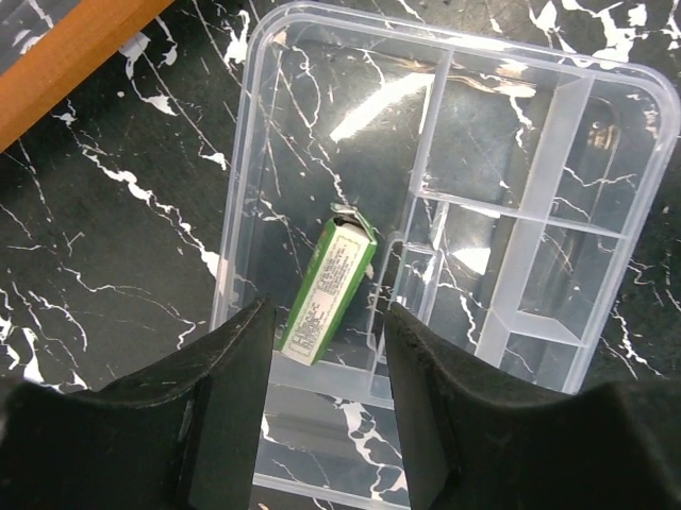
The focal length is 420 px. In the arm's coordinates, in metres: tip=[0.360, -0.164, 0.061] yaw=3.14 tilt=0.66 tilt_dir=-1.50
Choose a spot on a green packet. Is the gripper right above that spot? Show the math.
Green packet: at (346, 244)
Spot straight below the gripper: (329, 302)
Error right in the picture ~ 0.007 m
Error up in the picture ~ 0.022 m
Picture right, in the arm's axes = (cos(yaw), sin(yaw)) = (cos(3.14), sin(3.14)) = (-1.000, 0.002)
Picture up, in the arm's axes = (-sin(yaw), cos(yaw)) = (-0.002, -1.000)
Move = error right * picture right + error up * picture up = 0.007 * (-1.000, 0.002) + 0.022 * (-0.002, -1.000) = (-0.007, -0.022) m
New position = tip + move = (0.360, -0.164) + (-0.007, -0.022) = (0.353, -0.186) m
Distance to move = sqrt((-0.007)**2 + (-0.022)**2) = 0.023 m
Lined up (within 0.02 m)? 0.023 >= 0.02, so no
